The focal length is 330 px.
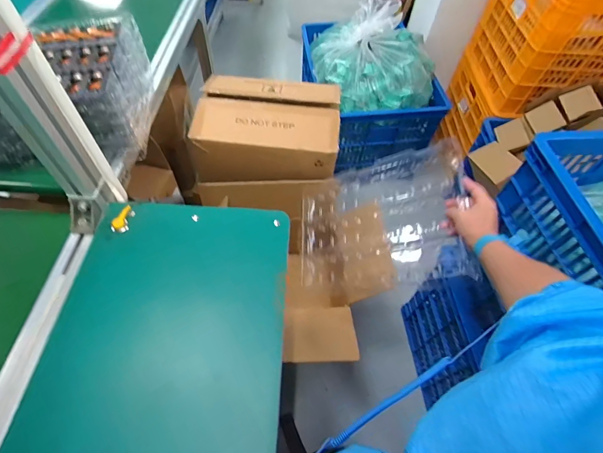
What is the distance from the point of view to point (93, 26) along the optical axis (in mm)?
646

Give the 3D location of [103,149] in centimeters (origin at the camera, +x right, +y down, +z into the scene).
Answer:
(-37.4, -14.5, 60.4)

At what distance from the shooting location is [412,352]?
1.21 meters

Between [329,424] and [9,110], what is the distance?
44.44 inches

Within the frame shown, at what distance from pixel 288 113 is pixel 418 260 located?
54.0cm

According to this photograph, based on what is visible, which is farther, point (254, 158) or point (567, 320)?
point (254, 158)

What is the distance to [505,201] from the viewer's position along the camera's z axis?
2.451 ft

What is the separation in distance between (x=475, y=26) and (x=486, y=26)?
71mm

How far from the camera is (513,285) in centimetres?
48.0

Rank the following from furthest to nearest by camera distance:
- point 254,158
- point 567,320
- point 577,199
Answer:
point 254,158 > point 577,199 > point 567,320

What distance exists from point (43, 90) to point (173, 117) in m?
0.64

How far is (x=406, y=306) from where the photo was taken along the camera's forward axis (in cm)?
126.1

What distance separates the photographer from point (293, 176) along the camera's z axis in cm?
97.2

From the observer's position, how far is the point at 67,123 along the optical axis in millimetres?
420

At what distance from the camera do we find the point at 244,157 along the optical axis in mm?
945

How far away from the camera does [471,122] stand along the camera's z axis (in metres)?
1.61

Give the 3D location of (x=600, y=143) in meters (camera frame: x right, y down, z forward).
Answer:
(0.544, -0.152, 0.652)

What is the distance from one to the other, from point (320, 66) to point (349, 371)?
1.19m

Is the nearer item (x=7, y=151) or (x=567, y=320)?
(x=567, y=320)

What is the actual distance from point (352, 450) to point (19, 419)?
1.362 ft

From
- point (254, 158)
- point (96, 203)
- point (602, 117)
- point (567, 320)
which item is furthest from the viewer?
point (602, 117)

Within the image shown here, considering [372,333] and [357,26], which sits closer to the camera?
[372,333]

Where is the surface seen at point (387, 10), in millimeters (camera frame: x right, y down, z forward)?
(334, -849, 1332)
